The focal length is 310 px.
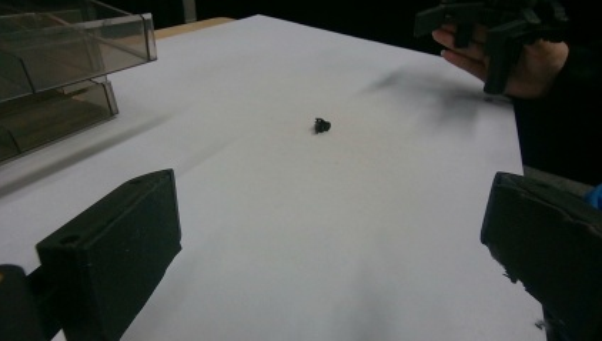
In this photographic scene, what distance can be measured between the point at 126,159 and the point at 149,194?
187 millimetres

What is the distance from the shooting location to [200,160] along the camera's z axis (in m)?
0.243

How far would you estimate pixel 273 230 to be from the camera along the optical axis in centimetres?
19.3

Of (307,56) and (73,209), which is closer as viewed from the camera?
(73,209)

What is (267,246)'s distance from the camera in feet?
0.600

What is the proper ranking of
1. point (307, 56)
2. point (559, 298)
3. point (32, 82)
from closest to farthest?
point (559, 298) → point (32, 82) → point (307, 56)

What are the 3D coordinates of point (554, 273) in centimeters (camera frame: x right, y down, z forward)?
(5.2, 2.1, 6.3)

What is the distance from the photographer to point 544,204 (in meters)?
0.065

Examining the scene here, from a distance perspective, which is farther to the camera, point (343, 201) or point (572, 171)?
point (572, 171)

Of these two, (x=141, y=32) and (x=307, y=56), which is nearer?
(x=141, y=32)

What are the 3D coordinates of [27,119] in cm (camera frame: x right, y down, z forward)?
(-19.4, -3.6, 21.8)

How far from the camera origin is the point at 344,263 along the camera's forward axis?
179mm

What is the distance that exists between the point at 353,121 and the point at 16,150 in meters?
0.281

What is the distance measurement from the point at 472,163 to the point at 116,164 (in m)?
0.299

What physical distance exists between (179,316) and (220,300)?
0.020 m

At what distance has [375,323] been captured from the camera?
15.2 centimetres

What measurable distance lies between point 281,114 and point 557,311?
0.281 metres

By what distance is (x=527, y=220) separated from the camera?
6.8 centimetres

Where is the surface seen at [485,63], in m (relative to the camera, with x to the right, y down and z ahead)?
(0.230, -0.133, 0.383)

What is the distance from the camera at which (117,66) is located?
19.7 centimetres

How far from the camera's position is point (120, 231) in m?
0.064

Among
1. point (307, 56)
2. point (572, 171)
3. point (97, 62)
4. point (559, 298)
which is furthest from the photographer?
point (572, 171)

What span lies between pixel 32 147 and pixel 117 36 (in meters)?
0.115
